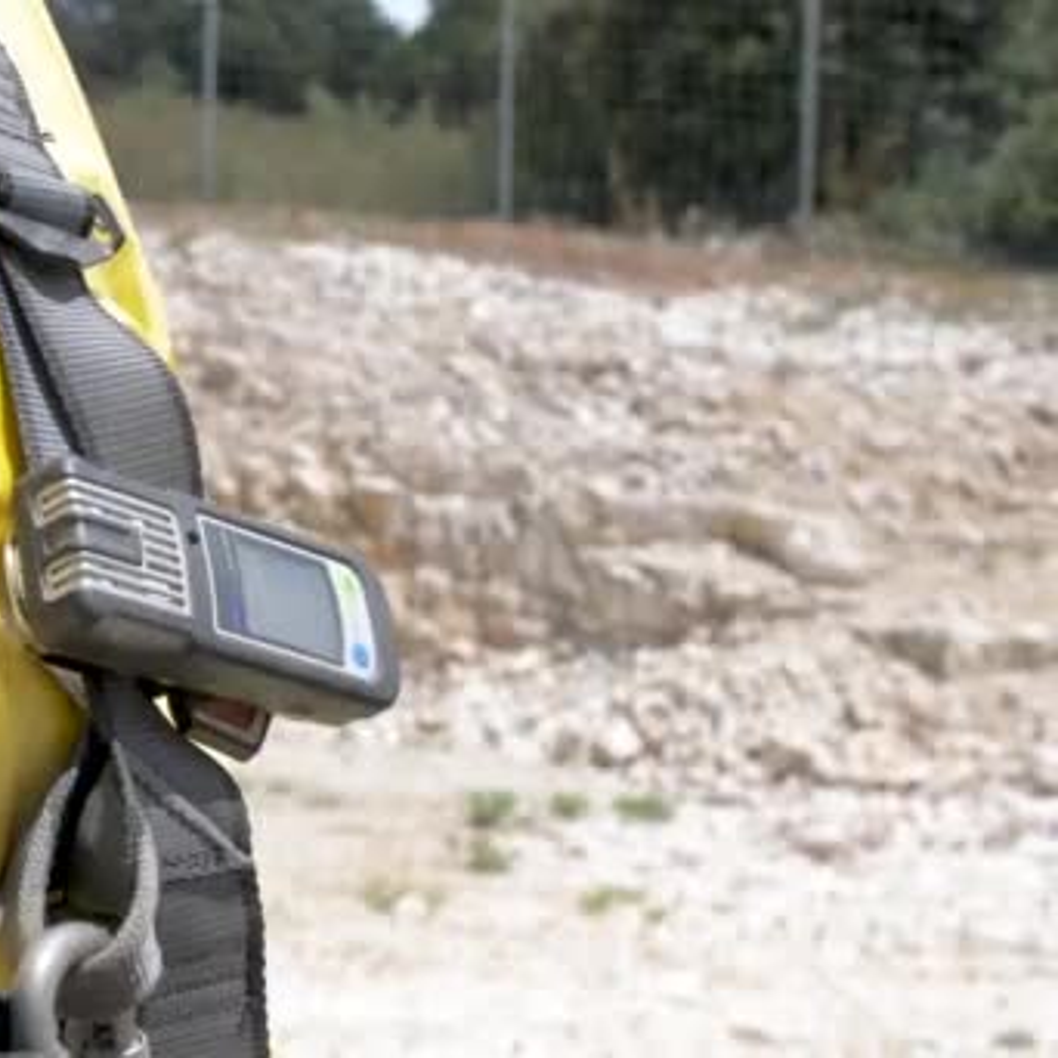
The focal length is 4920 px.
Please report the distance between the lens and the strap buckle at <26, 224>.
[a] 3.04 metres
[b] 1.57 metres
b
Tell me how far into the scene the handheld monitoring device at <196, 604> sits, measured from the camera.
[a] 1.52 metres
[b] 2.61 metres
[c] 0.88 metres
a
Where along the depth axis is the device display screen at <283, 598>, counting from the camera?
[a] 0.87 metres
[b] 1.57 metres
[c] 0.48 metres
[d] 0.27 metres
b
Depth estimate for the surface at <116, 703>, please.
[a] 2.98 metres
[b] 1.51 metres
b
